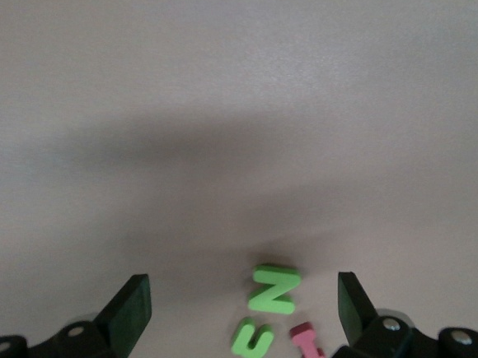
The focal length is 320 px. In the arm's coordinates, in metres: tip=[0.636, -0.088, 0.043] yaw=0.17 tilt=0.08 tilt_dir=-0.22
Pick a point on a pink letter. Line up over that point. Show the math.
Pink letter: pixel (306, 341)
Where the gripper would land: (243, 241)
Error right in the picture ≈ 0.042 m
Error up in the picture ≈ -0.074 m
Picture right, in the arm's axes = (cos(yaw), sin(yaw)) = (cos(0.17), sin(0.17)) = (0.986, 0.169)
Picture up, in the arm's axes = (-sin(yaw), cos(yaw)) = (-0.169, 0.986)
Move = error right × picture right + error up × picture up = 0.042 × (0.986, 0.169) + (-0.074) × (-0.169, 0.986) = (0.054, -0.066) m
New position = tip + move = (0.636, -0.088) + (0.054, -0.066) = (0.690, -0.154) m
Length of the move = √(0.054² + (-0.066)²) = 0.085 m
Lined up already (within 0.02 m)? 0.085 ≥ 0.02, so no
